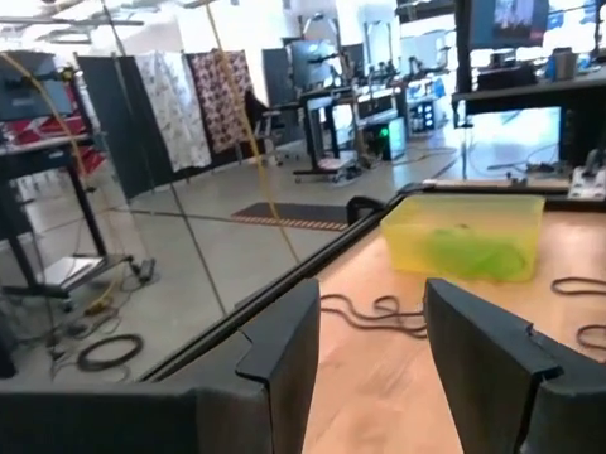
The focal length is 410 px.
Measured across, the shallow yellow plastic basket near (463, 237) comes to 17.4cm.
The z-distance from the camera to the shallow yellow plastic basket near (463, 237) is 47.2cm.
